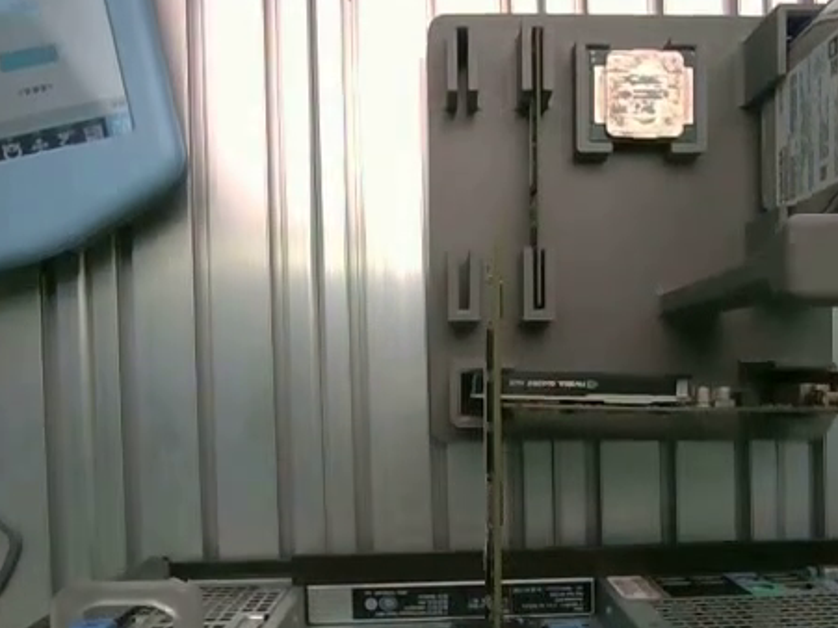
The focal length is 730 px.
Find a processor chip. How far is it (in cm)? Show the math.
Location: (643, 86)
Edges: (597, 94), (692, 94)
Apparent size = 692 − 597 = 95 px
Physical size ≈ 4.7 cm
Distance = focal length × physical size / apparent size = 730 × 4.7 / 95 = 36.1 cm
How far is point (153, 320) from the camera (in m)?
0.373
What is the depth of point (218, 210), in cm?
37.3
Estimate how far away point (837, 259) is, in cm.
23.6
